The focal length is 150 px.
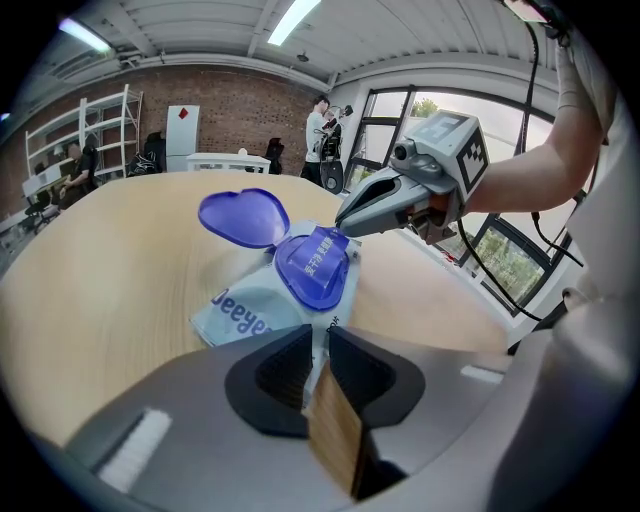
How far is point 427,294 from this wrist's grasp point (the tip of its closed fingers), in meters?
0.24

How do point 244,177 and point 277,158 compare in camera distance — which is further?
point 277,158

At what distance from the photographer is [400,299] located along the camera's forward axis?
0.22m

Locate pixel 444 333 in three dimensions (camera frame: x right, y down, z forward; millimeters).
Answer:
(194, 125, 177)

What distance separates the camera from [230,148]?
2.63m

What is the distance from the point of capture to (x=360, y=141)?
8.777 ft

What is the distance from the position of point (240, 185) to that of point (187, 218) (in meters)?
0.27

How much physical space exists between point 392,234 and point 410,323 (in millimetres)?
317

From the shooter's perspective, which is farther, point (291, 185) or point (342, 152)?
point (342, 152)

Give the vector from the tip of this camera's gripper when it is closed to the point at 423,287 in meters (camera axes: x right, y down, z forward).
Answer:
(0.196, 0.015, 0.147)

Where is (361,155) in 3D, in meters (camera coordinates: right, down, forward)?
(0.884, -2.039, 2.771)

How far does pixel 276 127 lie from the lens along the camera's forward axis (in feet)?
9.19

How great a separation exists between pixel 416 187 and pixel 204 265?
279mm

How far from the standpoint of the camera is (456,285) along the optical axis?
297 mm

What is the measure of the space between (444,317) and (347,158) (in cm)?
349.0

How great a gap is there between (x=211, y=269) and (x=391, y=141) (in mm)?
2997

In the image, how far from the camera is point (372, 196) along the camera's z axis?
0.20 m

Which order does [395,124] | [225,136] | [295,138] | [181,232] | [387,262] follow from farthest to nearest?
[295,138]
[225,136]
[395,124]
[387,262]
[181,232]

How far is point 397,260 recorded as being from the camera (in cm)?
31.5

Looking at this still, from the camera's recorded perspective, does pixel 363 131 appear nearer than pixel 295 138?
Yes

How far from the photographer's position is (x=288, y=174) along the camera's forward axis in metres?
3.67

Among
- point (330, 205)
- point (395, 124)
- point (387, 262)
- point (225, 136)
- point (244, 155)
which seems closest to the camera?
point (387, 262)

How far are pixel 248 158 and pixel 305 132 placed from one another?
8.902 feet

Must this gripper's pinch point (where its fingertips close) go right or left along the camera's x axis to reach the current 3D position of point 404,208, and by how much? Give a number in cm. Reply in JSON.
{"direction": "right", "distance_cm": 8.4}

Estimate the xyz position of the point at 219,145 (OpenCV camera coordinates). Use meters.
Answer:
(-2.134, -2.304, 2.468)

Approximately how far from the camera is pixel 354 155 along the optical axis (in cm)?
285.8
